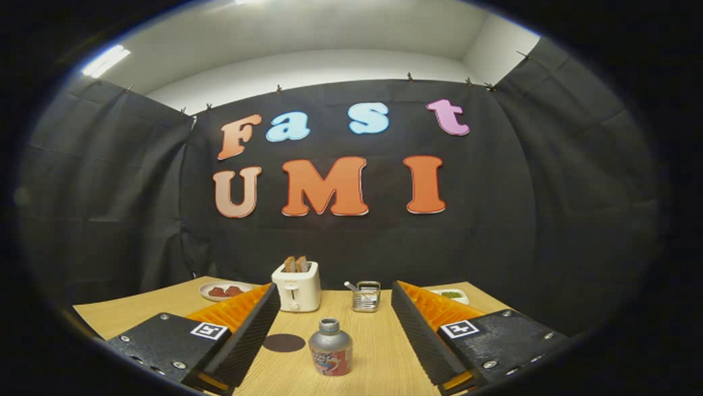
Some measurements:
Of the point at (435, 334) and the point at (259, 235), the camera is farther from the point at (259, 235).
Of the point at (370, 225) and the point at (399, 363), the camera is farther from the point at (370, 225).
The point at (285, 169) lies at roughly 989 millimetres from the camera.
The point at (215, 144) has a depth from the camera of 1042 millimetres.
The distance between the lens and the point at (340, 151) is 985 millimetres.
